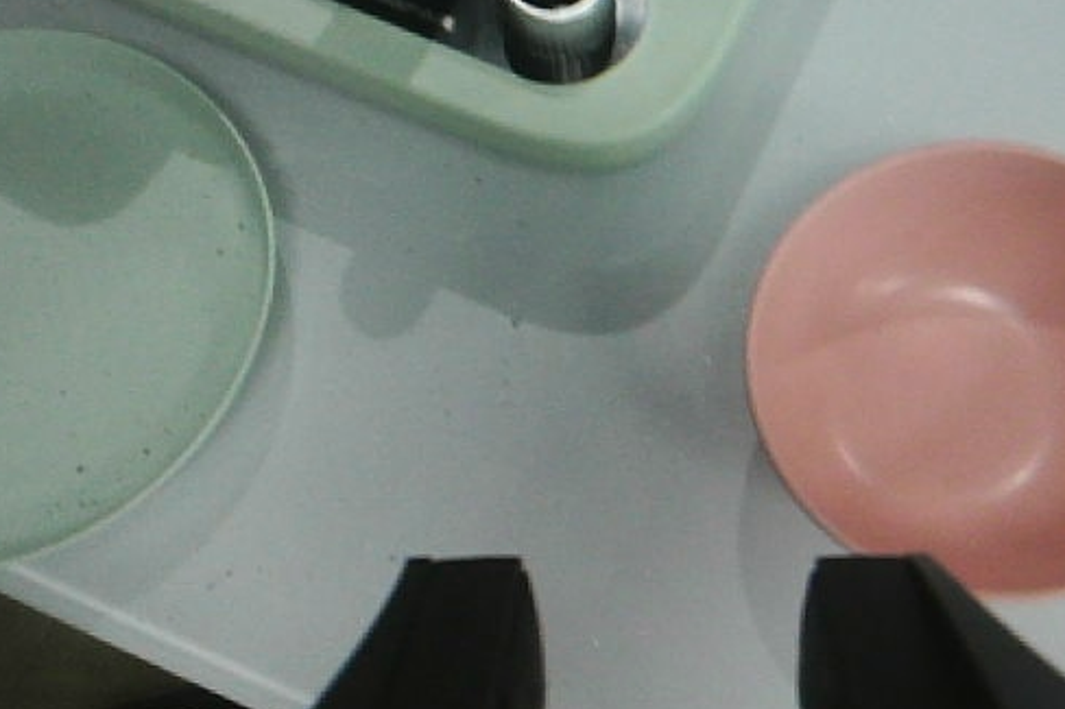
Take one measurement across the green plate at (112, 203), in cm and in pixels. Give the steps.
Actual size ≈ 15.8 cm
Opposite edges: (114, 44), (114, 513)
Size in pixels = 513 − 44 = 469 px
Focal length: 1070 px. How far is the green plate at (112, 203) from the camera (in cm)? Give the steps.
Distance from the camera = focal length × actual size / size in pixels = 1070 × 15.8 / 469 = 36.0 cm
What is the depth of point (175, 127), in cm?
37.5
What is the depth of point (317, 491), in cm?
34.6
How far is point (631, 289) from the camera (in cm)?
36.8
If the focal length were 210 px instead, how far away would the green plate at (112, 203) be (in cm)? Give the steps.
Distance from the camera = focal length × actual size / size in pixels = 210 × 15.8 / 469 = 7.1 cm
